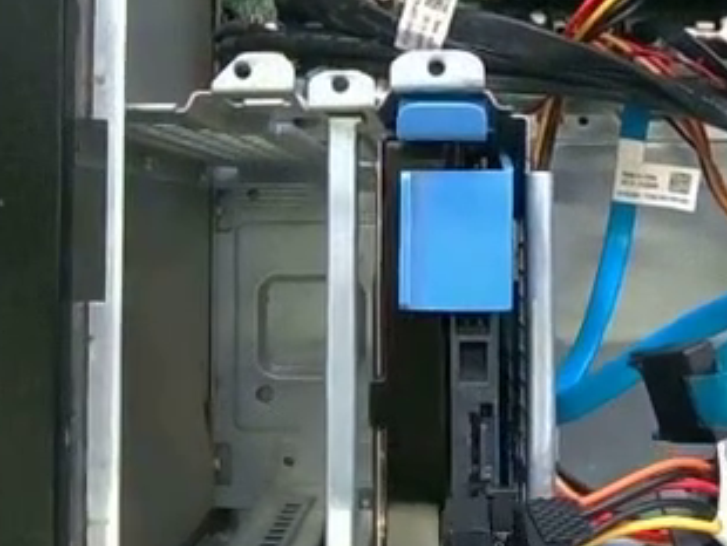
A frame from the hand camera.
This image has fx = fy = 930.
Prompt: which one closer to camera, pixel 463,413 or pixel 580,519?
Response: Pixel 580,519

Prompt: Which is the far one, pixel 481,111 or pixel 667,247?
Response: Pixel 667,247

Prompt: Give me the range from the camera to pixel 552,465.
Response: 7.2 inches

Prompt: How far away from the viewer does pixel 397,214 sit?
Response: 7.0 inches

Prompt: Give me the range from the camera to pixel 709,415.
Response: 7.5 inches

